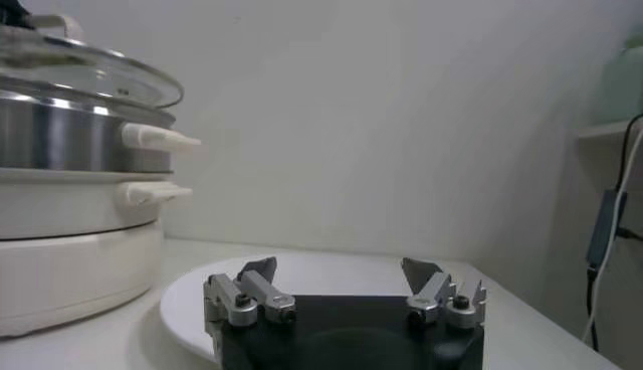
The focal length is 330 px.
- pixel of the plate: (192, 291)
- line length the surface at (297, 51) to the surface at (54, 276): 21.8 inches
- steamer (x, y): (69, 217)
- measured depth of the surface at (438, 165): 27.3 inches
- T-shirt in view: no
